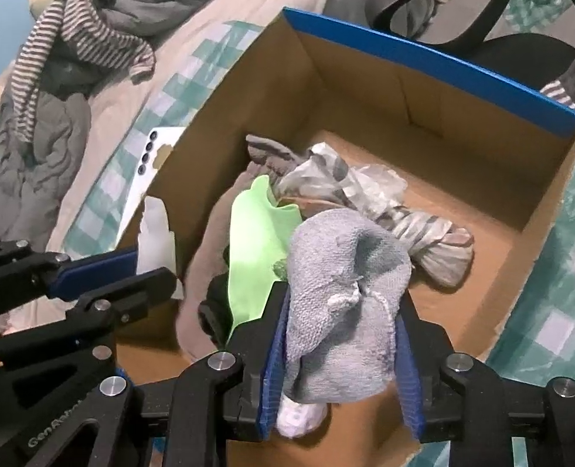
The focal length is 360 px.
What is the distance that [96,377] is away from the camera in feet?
0.33

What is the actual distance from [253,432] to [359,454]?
0.760 feet

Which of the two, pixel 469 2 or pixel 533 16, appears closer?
pixel 533 16

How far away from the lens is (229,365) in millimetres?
80

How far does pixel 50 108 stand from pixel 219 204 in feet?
3.04

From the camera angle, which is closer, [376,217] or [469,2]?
[376,217]

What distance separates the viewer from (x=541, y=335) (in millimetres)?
210

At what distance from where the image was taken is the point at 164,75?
848 millimetres

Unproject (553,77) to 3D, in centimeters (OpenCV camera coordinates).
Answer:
(43.0, -25.2, 43.2)

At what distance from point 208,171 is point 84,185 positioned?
79.4cm

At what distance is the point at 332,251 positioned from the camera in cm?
10.9

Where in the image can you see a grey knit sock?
(343,304)

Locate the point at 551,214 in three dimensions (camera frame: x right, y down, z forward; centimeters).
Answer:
(12.3, -0.7, 13.7)

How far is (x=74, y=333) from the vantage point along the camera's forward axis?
11.2 cm

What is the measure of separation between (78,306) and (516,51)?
67.1cm

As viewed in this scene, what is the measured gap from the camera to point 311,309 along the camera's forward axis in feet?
0.34

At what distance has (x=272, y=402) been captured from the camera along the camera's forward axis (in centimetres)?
7.6

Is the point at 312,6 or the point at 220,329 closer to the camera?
the point at 220,329
